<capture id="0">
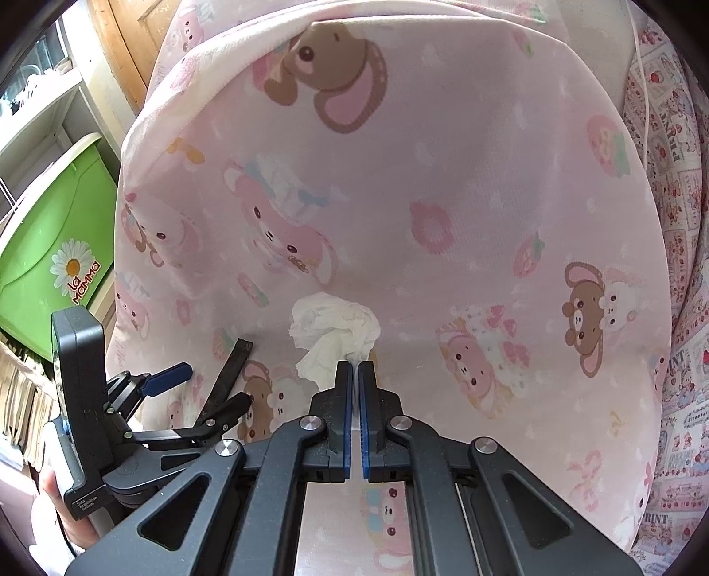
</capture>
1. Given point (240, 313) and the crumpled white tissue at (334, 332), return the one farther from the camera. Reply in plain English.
Point (240, 313) is the more distant one.
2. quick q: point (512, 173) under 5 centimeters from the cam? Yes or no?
No.
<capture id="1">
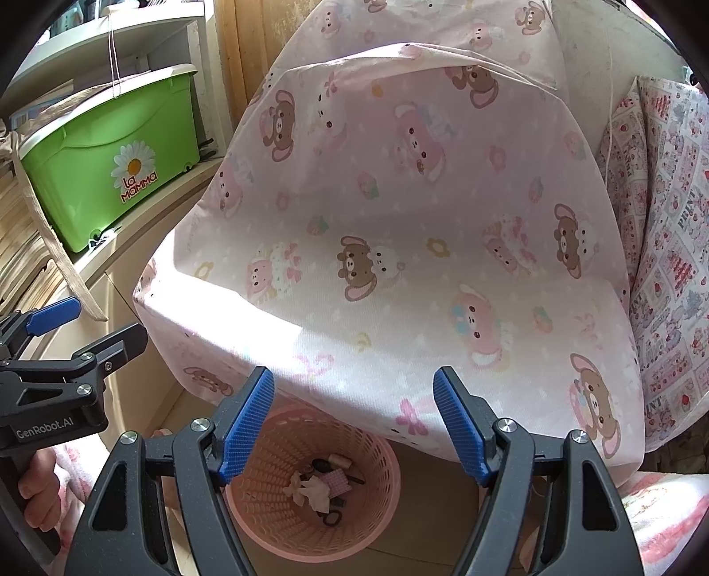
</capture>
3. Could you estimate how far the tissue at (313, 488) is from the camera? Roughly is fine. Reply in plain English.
Maybe 42 centimeters.
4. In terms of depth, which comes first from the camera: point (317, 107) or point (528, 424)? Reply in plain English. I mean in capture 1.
That would be point (528, 424).
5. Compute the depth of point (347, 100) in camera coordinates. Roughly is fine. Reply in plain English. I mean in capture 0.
Point (347, 100) sits about 8 centimeters away.
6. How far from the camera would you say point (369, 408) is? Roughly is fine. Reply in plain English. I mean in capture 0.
Looks like 9 centimeters.
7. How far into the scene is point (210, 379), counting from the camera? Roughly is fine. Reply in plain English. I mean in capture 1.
About 39 centimeters from the camera.
